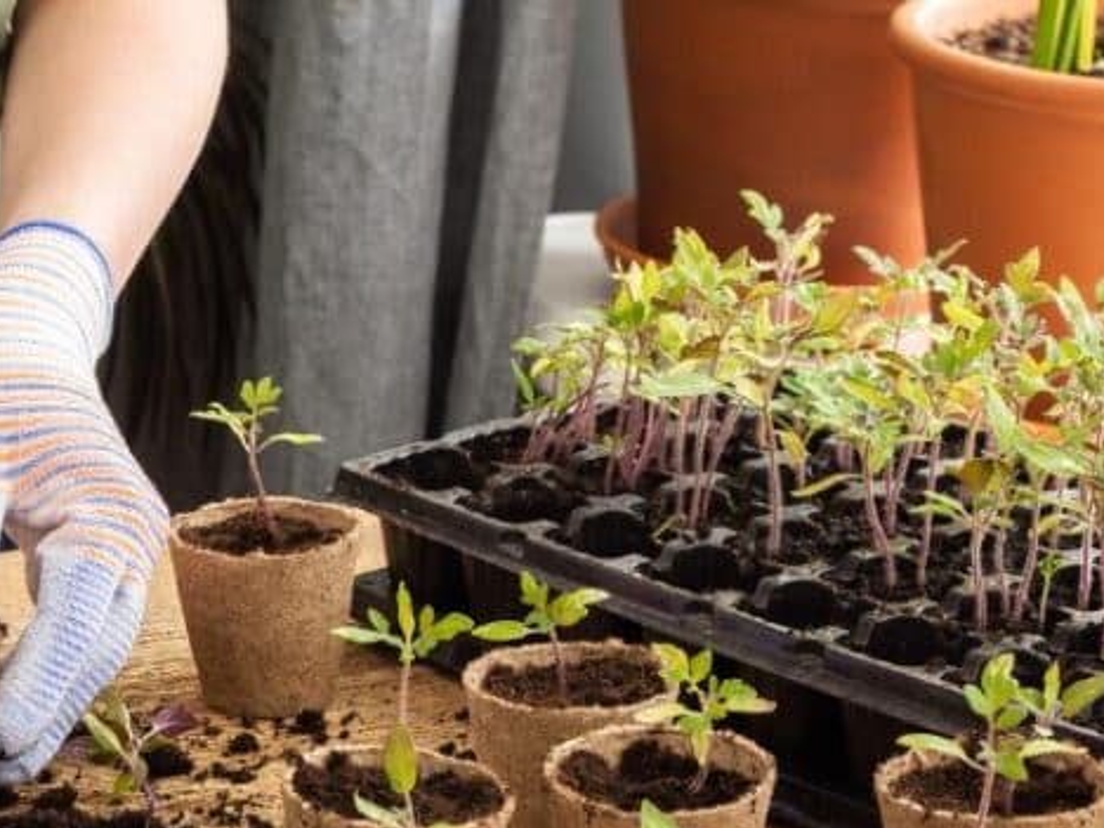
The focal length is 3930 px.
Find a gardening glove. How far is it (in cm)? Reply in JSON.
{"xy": [38, 494], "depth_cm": 135.7}
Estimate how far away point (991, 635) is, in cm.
125.3
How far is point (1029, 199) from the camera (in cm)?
167.5
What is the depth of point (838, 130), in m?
1.890
